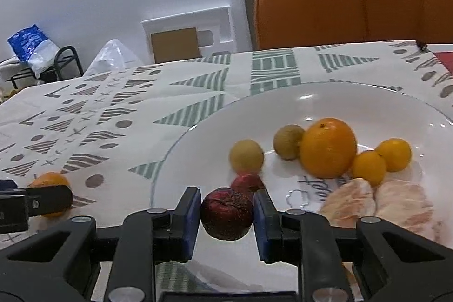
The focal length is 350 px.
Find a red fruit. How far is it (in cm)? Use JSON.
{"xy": [225, 213], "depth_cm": 11.8}
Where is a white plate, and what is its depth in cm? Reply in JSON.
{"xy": [445, 165], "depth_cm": 19.1}
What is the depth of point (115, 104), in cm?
41.8
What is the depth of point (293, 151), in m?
0.250
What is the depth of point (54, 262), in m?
0.064
